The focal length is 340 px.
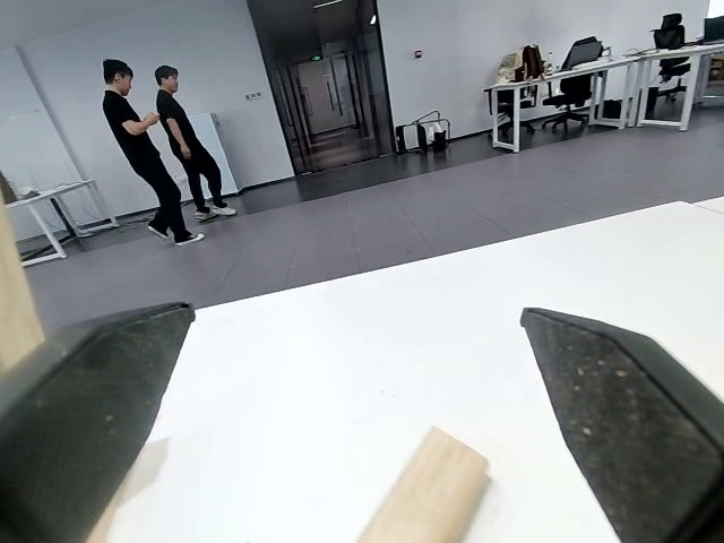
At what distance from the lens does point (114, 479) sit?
6.5cm

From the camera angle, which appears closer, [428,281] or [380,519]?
[380,519]

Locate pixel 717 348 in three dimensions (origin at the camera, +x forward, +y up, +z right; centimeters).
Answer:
(23.2, -4.0, 24.5)

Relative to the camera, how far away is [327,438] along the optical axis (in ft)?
0.780

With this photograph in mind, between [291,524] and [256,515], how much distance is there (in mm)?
24

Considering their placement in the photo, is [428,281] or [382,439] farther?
[428,281]

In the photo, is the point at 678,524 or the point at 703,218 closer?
the point at 678,524

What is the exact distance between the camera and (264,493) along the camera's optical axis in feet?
0.695

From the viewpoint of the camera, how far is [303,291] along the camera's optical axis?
17.28 inches

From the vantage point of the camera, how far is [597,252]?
1.220 ft

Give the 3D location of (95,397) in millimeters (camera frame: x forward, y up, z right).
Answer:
(61, -19, -47)

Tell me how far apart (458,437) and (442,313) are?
0.141 metres

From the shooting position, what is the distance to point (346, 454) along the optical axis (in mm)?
223

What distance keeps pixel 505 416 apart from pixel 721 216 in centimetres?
39.4

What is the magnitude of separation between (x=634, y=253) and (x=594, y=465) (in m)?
0.381

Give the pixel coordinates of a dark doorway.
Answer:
(324,96)

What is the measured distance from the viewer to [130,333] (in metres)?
0.072

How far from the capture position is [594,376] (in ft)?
0.223
